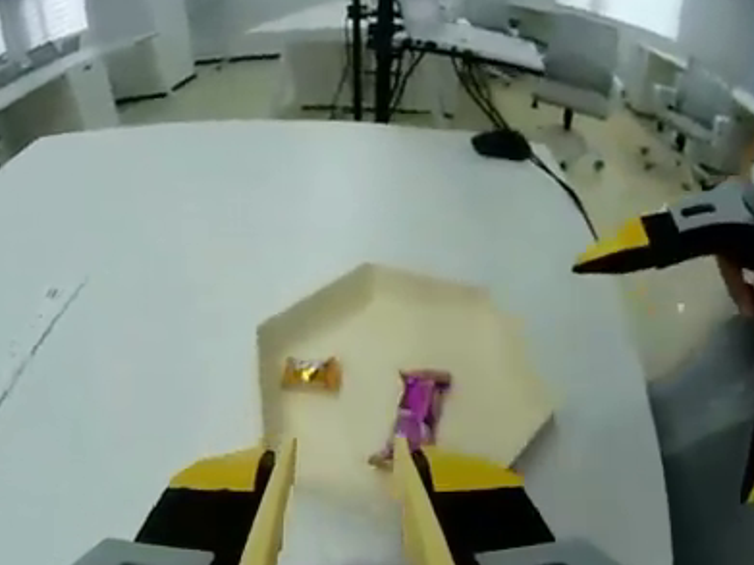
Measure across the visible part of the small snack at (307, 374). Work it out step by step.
Physical size ≈ 4.1 cm
Endpoints: (284, 374), (340, 374)
Size in the image = 340 − 284 = 56 px
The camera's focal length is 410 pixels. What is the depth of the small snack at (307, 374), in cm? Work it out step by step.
Distance from the camera = focal length × physical size ÷ size in the image = 410 × 4.1 ÷ 56 = 30.0 cm
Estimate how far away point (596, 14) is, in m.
3.02
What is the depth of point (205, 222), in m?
0.47
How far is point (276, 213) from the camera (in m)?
0.47
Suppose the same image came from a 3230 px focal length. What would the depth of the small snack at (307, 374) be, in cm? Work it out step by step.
Distance from the camera = focal length × physical size ÷ size in the image = 3230 × 4.1 ÷ 56 = 236.5 cm
